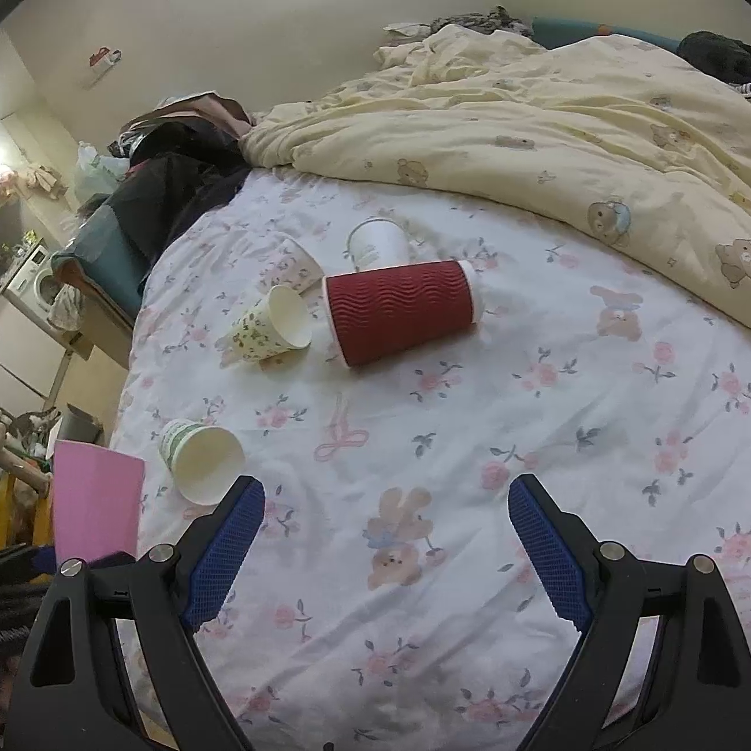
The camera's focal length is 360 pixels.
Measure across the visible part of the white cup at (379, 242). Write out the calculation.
Real span ≈ 6.6 cm
Endpoints: (347, 247), (408, 238)
Apparent span = √((408 - 347)² + (247 - 238)²) = 62 px
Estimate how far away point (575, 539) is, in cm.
7.5
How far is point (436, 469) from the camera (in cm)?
25.5
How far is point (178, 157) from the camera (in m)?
0.760
